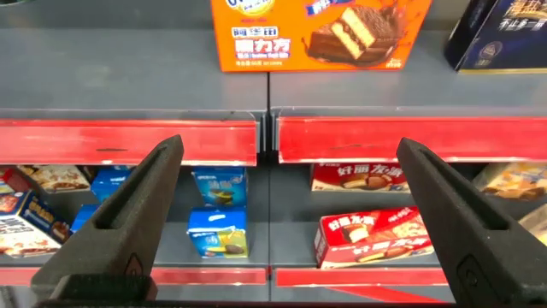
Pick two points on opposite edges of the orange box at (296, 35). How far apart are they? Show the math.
True span ~ 17.7 cm
Edge pixels: (216, 35), (415, 35)
Span in pixels = 415 - 216 = 199 px
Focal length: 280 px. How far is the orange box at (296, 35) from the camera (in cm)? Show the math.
Depth = focal length * true span / span in pixels = 280 * 17.7 / 199 = 24.9 cm
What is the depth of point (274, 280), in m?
0.575
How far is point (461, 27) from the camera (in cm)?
26.5
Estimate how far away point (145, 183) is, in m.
0.091
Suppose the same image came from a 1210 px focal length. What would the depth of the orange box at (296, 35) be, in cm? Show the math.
Depth = focal length * true span / span in pixels = 1210 * 17.7 / 199 = 107.6 cm
